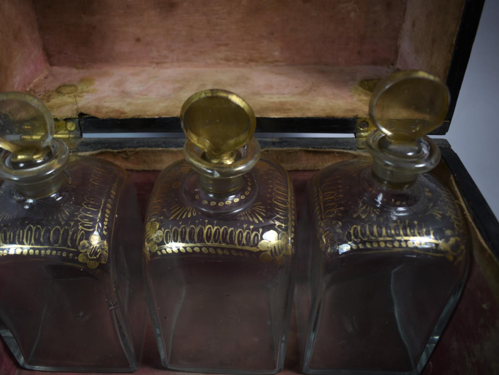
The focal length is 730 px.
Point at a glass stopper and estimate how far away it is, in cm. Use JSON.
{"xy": [408, 105], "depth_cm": 36.4}
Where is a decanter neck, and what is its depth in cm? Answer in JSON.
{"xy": [222, 167], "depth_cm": 36.6}
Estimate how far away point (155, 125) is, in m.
0.47
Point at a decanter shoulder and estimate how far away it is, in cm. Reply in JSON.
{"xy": [384, 215], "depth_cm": 38.6}
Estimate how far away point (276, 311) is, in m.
0.41
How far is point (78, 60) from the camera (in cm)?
53.0
